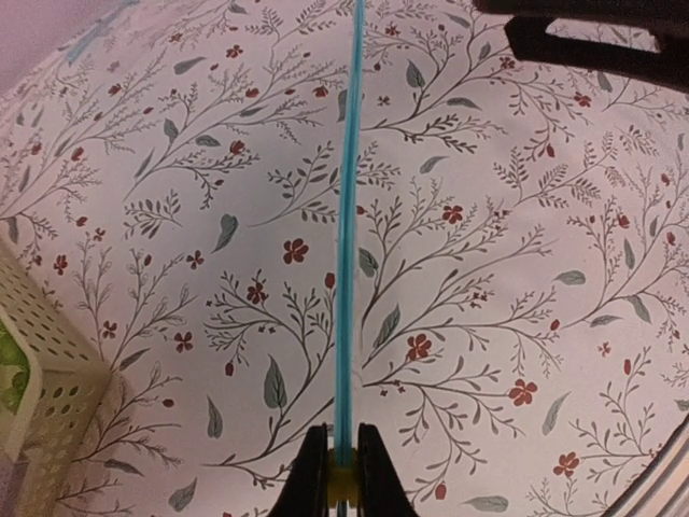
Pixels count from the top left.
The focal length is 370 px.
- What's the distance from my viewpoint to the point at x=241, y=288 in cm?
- approximately 22.5 centimetres
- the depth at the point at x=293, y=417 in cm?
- approximately 20.0 centimetres
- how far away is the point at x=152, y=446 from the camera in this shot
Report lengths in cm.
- approximately 19.6 centimetres
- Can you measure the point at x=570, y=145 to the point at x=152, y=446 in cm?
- approximately 37.4 centimetres
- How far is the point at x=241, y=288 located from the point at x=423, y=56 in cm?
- approximately 23.4 centimetres
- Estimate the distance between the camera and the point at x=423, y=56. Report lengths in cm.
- approximately 27.4 centimetres
